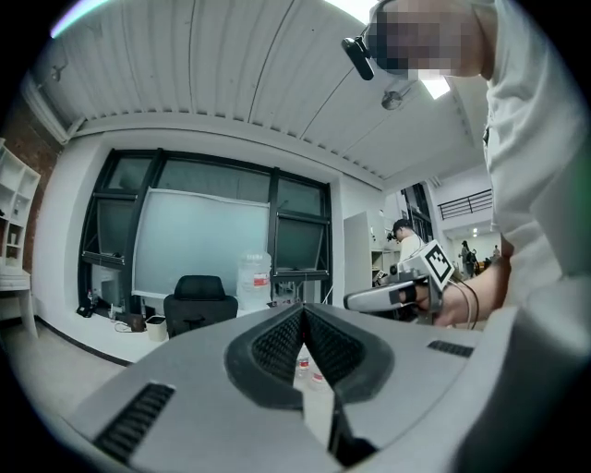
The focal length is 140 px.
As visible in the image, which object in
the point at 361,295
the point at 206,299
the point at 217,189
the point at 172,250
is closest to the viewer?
the point at 361,295

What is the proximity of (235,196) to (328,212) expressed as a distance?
1.43m

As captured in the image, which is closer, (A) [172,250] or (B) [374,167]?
(A) [172,250]

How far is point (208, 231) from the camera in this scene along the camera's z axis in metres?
1.49

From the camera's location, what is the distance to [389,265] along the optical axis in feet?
4.98

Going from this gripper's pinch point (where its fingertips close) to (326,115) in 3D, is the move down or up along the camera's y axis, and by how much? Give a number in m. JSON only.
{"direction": "up", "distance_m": 1.486}

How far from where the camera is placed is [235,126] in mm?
1377

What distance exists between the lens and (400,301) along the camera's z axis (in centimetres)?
16.5

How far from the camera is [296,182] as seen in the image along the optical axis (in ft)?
7.18

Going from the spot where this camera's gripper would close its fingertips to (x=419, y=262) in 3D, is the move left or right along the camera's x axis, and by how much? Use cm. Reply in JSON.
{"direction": "right", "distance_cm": 19.3}

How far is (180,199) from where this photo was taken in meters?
1.38

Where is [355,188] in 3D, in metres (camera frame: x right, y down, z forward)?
(0.946, -0.794, 2.187)

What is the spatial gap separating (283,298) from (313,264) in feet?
2.22

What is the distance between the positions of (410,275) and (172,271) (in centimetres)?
195.1

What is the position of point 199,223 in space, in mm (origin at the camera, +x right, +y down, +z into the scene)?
(-1189, -155, 1457)

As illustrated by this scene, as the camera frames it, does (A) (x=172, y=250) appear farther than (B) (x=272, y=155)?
No

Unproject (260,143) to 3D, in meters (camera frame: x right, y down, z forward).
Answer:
(-0.486, -1.191, 1.572)

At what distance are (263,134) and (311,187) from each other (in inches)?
44.60

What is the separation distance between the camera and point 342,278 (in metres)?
1.79

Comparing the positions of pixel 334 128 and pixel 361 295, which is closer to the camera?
pixel 361 295

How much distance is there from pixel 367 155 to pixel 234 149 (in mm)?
1980

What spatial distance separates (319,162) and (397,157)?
1.36m

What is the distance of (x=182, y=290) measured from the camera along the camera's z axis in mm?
750

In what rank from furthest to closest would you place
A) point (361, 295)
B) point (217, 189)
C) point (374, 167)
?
point (374, 167) → point (217, 189) → point (361, 295)

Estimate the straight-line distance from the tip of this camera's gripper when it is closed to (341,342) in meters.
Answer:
0.05

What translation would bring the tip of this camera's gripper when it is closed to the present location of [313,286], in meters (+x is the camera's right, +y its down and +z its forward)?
(0.224, 0.743, 1.996)

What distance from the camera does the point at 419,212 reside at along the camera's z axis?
4076 mm
